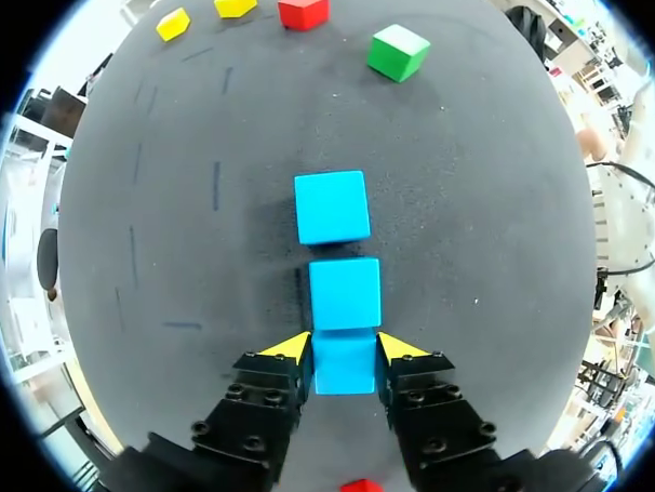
- Which of the end blue cube seen at x=344, y=366 and the spot at x=375, y=160 is at the front, depth-wise? Reply in plain English.
- The end blue cube seen at x=344, y=366 is closer.
- Range to the spot at x=203, y=145? (in inches) Reply in plain English.
- It's roughly 5.0 in from the lens.
- Depth of the spot at x=187, y=349 from the viewer? (in inches) Reply in plain English.
- It's roughly 4.9 in from the lens.
- Distance of the spot at x=384, y=391 from the lens? (in inches) Reply in plain English.
- Around 2.9 in.
- Say the depth of the spot at x=290, y=250. (in inches) Reply in plain English.
- It's roughly 4.9 in from the lens.
- In three-dimensional space, how far apart are the spot at x=203, y=145 and the end blue cube seen at x=344, y=366? (in inches) Reply in plain English.
- They're about 6.2 in apart.
- Calculate the distance from the spot at x=375, y=160 to the spot at x=290, y=250. (in inches) Reply in plain English.
- Somewhere around 2.8 in.
- I want to know how far the spot at x=384, y=391 is from the spot at x=294, y=286. (in inches) Reply in plain English.
- Close to 2.9 in.
